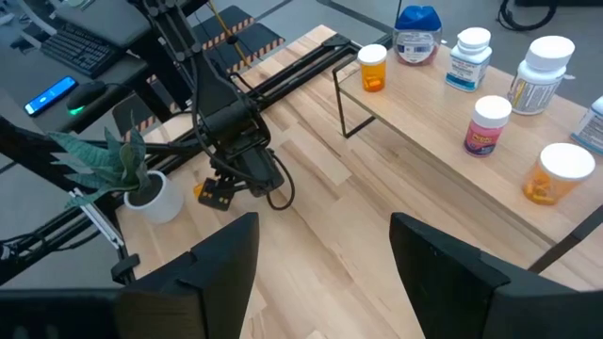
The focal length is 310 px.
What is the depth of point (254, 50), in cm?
243.9
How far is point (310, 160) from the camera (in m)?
0.665
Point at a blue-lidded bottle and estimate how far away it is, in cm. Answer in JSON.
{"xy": [417, 31], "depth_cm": 48.4}
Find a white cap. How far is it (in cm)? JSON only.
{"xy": [551, 48], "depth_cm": 35.6}
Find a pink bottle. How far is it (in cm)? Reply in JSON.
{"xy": [493, 106], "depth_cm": 36.0}
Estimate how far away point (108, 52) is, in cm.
101.1
